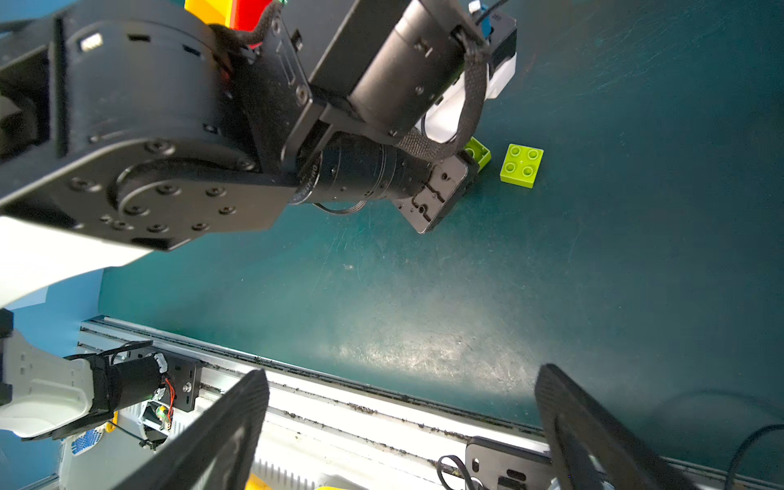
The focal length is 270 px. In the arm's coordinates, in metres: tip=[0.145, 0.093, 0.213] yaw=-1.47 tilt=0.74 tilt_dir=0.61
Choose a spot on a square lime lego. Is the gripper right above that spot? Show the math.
Square lime lego: at (521, 165)
Where the gripper would land: (476, 323)
Error right in the picture ≈ 0.051 m
Error up in the picture ≈ 0.144 m
Picture right, in the arm's axes = (cos(yaw), sin(yaw)) = (cos(-1.47), sin(-1.47)) = (0.101, -0.995)
Picture up, in the arm's axes = (-sin(yaw), cos(yaw)) = (0.995, 0.101)
Move = error right · picture right + error up · picture up = 0.051 · (0.101, -0.995) + 0.144 · (0.995, 0.101) = (0.148, -0.036) m
Target = tip + move = (0.145, 0.093) + (0.148, -0.036) = (0.293, 0.057) m
Distance to move = √(0.148² + (-0.036)²) = 0.152 m
Lined up (within 0.02 m)? 0.152 ≥ 0.02, so no
